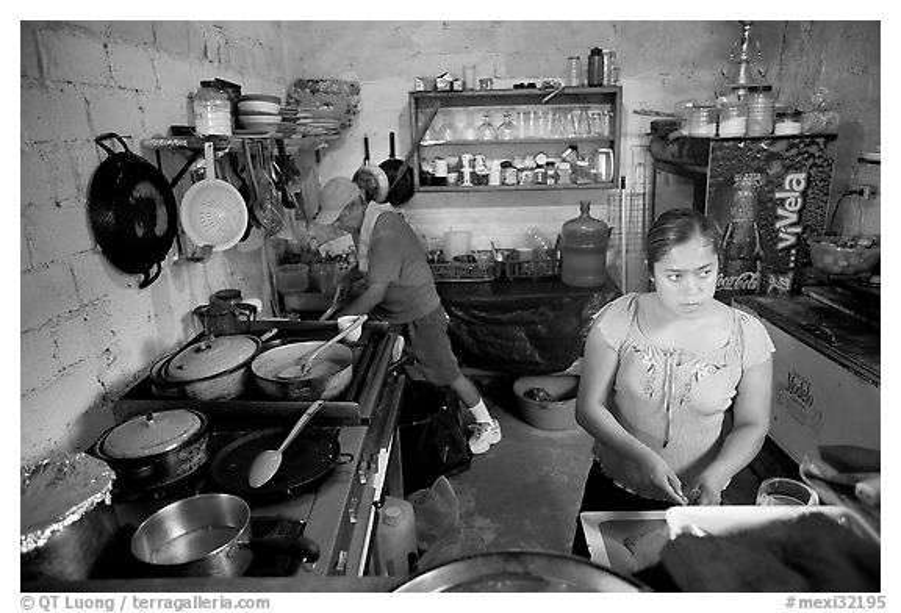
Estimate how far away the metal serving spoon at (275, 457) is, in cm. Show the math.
Edge pixels: (320, 400), (249, 486)
Real span across the line of sight ≈ 22.9 cm
Apparent span = √((320 − 249)² + (486 − 400)²) = 112 px
Focal length ≈ 600 px
Distance from the camera = focal length × real span / apparent span = 600 × 22.9 / 112 = 122.7 cm
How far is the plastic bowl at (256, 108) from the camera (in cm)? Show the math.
Edge pixels: (237, 106), (281, 108)
Real span across the line of sight ≈ 16.0 cm
Apparent span = √((281 − 237)² + (108 − 106)²) = 44 px
Distance from the camera = focal length × real span / apparent span = 600 × 16.0 / 44 = 218.2 cm
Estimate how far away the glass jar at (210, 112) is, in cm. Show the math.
Edge pixels: (211, 81), (211, 136)
Real span across the line of sight ≈ 18.5 cm
Apparent span = 136 − 81 = 55 px
Distance from the camera = focal length × real span / apparent span = 600 × 18.5 / 55 = 201.8 cm
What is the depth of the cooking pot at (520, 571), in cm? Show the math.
Edge pixels: (390, 590), (650, 590)
Real span across the line of sight ≈ 31.3 cm
Apparent span = 650 − 390 = 260 px
Distance from the camera = focal length × real span / apparent span = 600 × 31.3 / 260 = 72.2 cm
